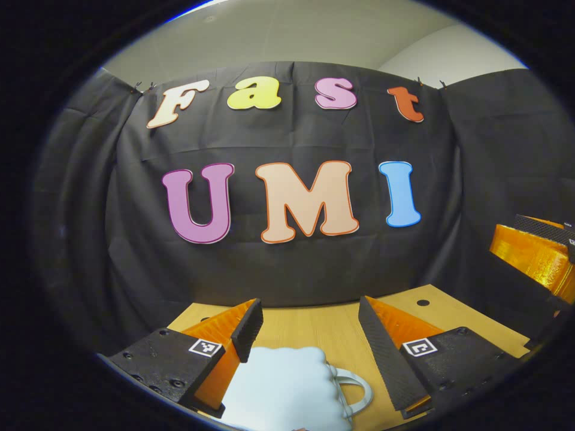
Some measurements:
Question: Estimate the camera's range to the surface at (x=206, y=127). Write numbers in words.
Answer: sixty centimetres

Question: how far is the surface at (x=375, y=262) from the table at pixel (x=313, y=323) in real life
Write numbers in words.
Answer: thirty-five centimetres

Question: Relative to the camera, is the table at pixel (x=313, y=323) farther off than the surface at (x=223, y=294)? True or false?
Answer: false

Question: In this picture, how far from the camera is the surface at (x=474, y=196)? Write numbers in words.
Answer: sixty centimetres

